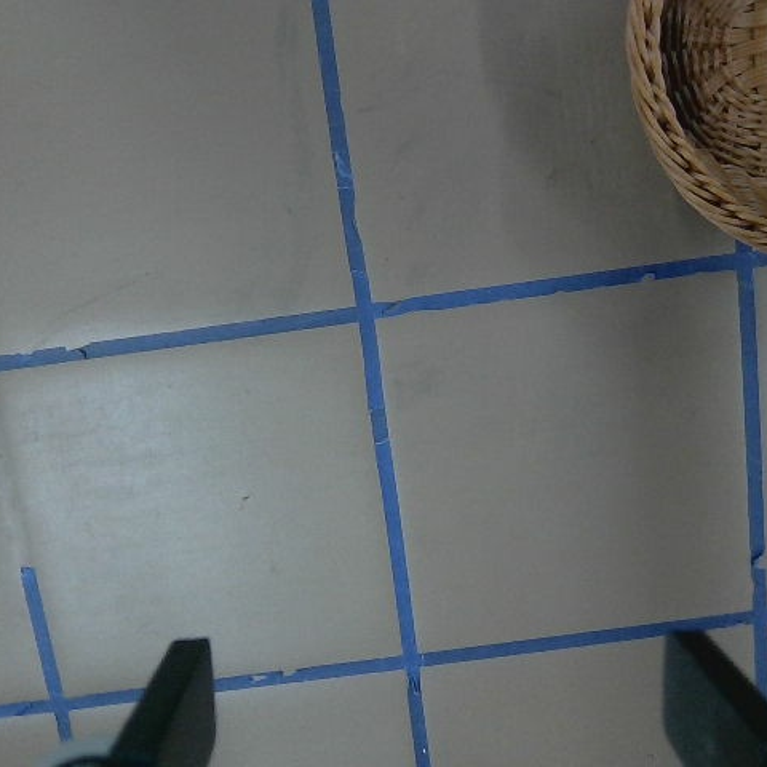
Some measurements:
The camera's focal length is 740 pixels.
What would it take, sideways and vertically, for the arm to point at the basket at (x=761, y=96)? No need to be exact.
Right by 21 centimetres, up by 19 centimetres.

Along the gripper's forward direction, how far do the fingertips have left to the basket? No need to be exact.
29 centimetres.

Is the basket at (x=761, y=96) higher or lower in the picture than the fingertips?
Higher.

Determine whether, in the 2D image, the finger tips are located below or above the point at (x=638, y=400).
Below.

